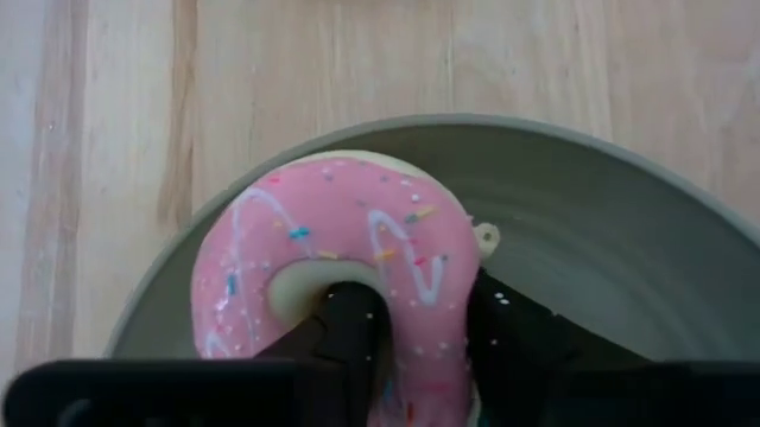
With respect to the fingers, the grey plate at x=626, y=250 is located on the right.
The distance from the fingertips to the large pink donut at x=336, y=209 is 4 cm.
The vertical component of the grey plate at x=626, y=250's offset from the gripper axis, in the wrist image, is 1 cm up.
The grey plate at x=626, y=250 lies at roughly 11 cm from the camera.
